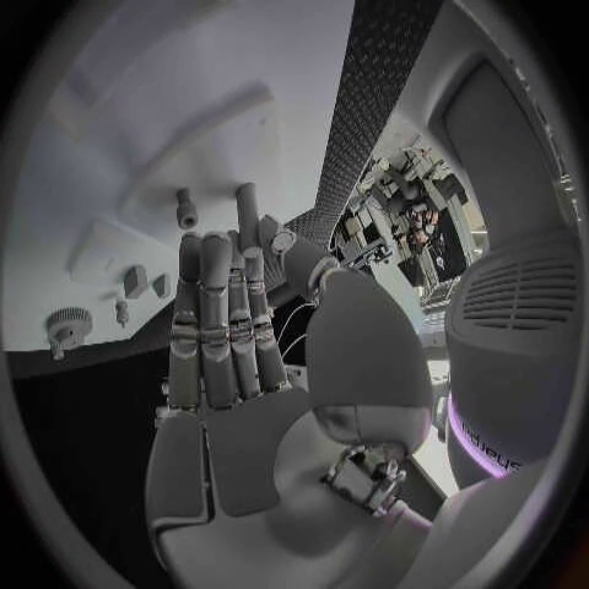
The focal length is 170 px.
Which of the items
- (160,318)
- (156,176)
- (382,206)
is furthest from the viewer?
(382,206)

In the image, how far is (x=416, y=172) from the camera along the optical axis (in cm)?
165.8

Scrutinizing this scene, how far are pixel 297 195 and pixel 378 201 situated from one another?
2.582 m

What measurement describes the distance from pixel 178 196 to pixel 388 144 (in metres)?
2.150

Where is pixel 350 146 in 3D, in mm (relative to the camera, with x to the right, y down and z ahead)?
(66, -129, 146)

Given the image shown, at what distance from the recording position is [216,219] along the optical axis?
133 millimetres

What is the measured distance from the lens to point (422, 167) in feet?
5.211

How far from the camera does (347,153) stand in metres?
0.157

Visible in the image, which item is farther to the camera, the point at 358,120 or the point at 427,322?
the point at 427,322

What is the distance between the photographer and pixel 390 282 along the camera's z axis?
321.8 centimetres

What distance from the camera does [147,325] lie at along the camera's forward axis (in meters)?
0.237

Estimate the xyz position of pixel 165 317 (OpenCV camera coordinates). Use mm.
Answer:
(-239, 37, 260)

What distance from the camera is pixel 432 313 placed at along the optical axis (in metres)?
2.723

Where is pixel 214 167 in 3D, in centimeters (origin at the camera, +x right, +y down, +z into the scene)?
(-4.9, -6.5, 8.7)

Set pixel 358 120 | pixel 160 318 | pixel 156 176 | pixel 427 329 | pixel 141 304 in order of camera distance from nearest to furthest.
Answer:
pixel 156 176 → pixel 358 120 → pixel 141 304 → pixel 160 318 → pixel 427 329

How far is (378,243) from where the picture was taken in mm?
1226

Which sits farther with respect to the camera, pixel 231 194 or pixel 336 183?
pixel 336 183

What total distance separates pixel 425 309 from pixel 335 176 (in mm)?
4039

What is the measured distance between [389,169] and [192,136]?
2.670 meters

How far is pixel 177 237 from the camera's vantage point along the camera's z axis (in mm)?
119

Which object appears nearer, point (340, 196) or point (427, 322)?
point (340, 196)

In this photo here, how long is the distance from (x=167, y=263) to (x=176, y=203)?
7.1 centimetres

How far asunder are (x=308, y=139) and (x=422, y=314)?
4.175 m
